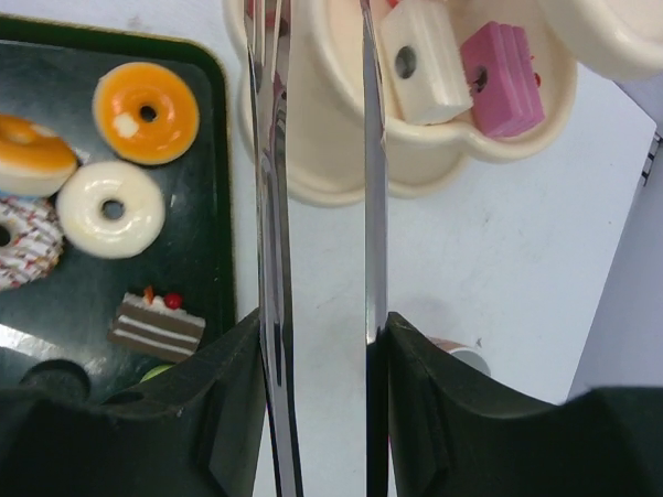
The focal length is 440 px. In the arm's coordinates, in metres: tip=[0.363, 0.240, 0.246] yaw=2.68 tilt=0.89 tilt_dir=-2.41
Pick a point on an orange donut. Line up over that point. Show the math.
Orange donut: at (146, 110)
Where the gripper would land: (213, 268)
Error right in the image ≈ -0.051 m
Error up in the image ≈ 0.118 m
Image right, in the arm's axes = (cos(yaw), sin(yaw)) = (cos(2.68), sin(2.68)) = (-0.895, 0.445)
Image up, in the arm's axes = (-sin(yaw), cos(yaw)) = (-0.445, -0.895)
Move = error right × image right + error up × image up = -0.051 × (-0.895, 0.445) + 0.118 × (-0.445, -0.895) = (-0.007, -0.128) m
Goal = tip + move = (0.363, 0.240) + (-0.007, -0.128) = (0.356, 0.112) m
Length of the move = √((-0.007)² + (-0.128)²) = 0.128 m
Lined up already (within 0.02 m)? 0.128 ≥ 0.02, so no
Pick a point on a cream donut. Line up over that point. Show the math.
Cream donut: at (102, 184)
Where the gripper would land: (213, 268)
Error right in the image ≈ -0.080 m
Error up in the image ≈ 0.062 m
Image right, in the arm's axes = (cos(yaw), sin(yaw)) = (cos(2.68), sin(2.68)) = (-0.895, 0.445)
Image up, in the arm's axes = (-sin(yaw), cos(yaw)) = (-0.445, -0.895)
Move = error right × image right + error up × image up = -0.080 × (-0.895, 0.445) + 0.062 × (-0.445, -0.895) = (0.044, -0.091) m
Goal = tip + move = (0.363, 0.240) + (0.044, -0.091) = (0.407, 0.149) m
Length of the move = √(0.044² + (-0.091)²) = 0.101 m
Lined up already (within 0.02 m)? 0.101 ≥ 0.02, so no
